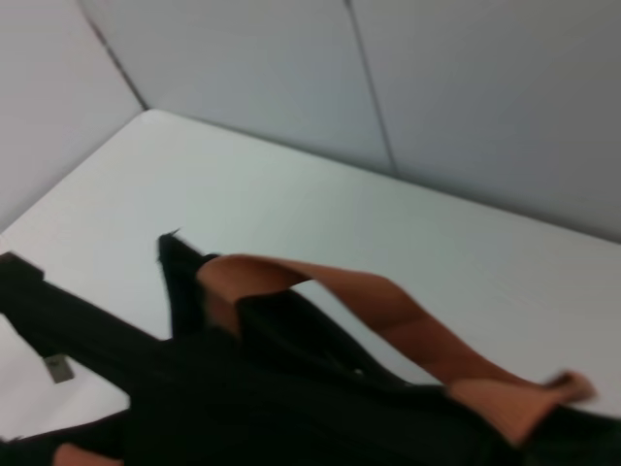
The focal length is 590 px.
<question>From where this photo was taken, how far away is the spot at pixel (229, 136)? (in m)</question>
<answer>0.681 m</answer>
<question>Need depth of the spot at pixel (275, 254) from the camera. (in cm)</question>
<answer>52.8 cm</answer>
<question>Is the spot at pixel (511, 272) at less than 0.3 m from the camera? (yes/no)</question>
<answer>no</answer>
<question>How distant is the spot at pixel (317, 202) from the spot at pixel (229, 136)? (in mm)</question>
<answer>182 mm</answer>
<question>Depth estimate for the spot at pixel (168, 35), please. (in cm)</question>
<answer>63.4 cm</answer>
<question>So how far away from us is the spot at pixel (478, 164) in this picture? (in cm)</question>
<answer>46.5 cm</answer>
